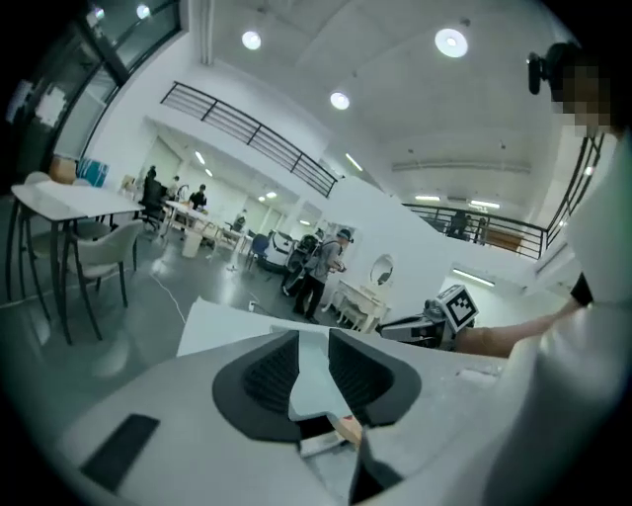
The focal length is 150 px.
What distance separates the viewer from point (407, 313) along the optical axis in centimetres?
222.4

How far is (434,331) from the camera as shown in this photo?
0.21 meters

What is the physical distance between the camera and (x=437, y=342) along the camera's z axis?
206 millimetres

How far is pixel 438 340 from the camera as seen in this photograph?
20.6 cm
